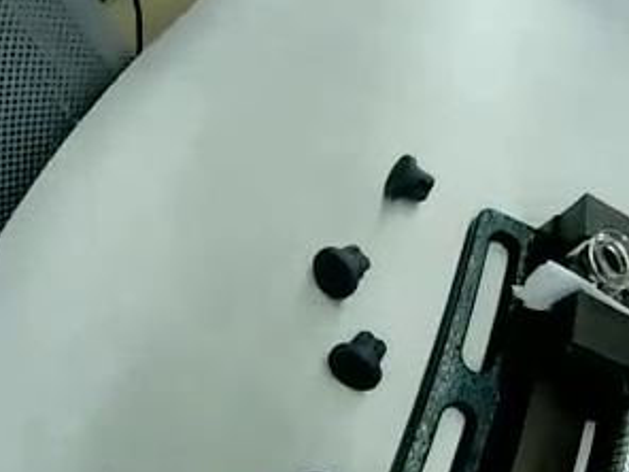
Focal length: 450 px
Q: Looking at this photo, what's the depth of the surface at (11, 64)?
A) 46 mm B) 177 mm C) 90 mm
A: B) 177 mm
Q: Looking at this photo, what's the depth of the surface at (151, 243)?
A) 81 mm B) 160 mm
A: B) 160 mm
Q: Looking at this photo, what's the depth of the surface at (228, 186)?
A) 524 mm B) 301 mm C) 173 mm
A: C) 173 mm
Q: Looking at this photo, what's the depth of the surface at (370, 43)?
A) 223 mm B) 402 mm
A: A) 223 mm
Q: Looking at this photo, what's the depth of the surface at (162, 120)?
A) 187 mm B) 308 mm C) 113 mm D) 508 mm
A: A) 187 mm
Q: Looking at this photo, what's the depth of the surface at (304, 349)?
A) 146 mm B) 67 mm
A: A) 146 mm
